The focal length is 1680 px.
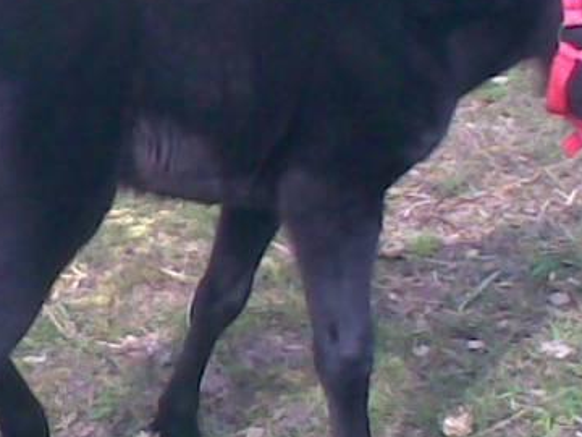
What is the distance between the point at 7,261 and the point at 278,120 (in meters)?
0.65

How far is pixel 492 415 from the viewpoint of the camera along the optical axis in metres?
4.19

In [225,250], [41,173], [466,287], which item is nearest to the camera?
[41,173]

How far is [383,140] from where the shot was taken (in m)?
3.57

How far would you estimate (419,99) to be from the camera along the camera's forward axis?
143 inches

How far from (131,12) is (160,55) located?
11 centimetres

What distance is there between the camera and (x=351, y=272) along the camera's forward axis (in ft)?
11.8

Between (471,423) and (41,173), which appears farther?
(471,423)

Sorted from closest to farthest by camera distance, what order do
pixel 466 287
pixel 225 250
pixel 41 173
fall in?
pixel 41 173 → pixel 225 250 → pixel 466 287

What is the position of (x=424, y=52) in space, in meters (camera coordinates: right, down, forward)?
(0.29, -0.36, 3.65)

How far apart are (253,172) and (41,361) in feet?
3.68

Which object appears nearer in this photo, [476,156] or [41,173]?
[41,173]

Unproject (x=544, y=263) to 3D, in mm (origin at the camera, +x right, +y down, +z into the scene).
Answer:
(710, 124, 4788)

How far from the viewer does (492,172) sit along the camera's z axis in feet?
17.3

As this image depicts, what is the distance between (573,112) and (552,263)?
1049 mm

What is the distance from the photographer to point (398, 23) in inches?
143

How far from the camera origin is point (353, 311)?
3605 mm

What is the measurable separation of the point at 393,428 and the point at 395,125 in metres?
0.93

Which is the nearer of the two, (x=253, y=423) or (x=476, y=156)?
(x=253, y=423)

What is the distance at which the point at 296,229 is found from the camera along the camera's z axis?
3586 mm

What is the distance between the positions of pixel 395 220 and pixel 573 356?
859mm

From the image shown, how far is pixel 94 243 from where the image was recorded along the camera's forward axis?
4945 millimetres

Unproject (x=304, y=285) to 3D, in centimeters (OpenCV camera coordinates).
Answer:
(3, 15, 368)
